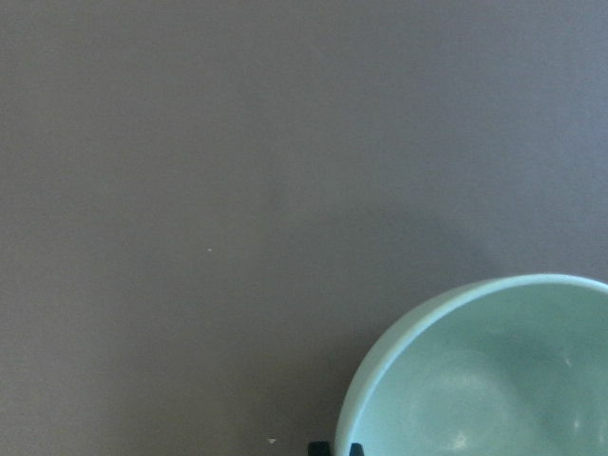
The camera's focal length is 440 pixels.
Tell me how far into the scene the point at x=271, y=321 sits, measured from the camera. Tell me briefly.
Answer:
198 millimeters, roughly.
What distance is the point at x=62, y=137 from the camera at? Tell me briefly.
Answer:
Estimated at 192 millimeters.
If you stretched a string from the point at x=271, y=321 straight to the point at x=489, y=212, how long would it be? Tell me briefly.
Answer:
I'd say 111 millimeters.
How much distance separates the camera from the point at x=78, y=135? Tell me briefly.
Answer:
Roughly 193 millimeters from the viewpoint.
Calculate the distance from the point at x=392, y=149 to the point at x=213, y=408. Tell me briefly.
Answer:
approx 141 millimeters
